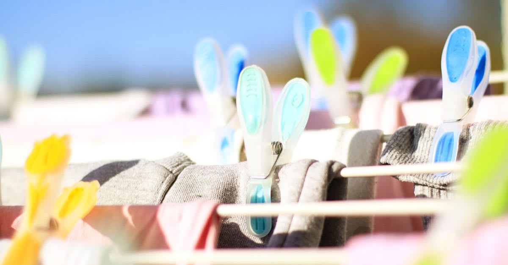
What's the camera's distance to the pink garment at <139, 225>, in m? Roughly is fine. around 0.32m
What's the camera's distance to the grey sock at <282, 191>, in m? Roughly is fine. around 0.34m
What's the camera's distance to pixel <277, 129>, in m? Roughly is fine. around 0.36m
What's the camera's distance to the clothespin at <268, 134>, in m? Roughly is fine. around 0.35m
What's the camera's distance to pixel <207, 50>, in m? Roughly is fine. around 0.42m
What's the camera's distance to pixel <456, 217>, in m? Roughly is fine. around 0.24m
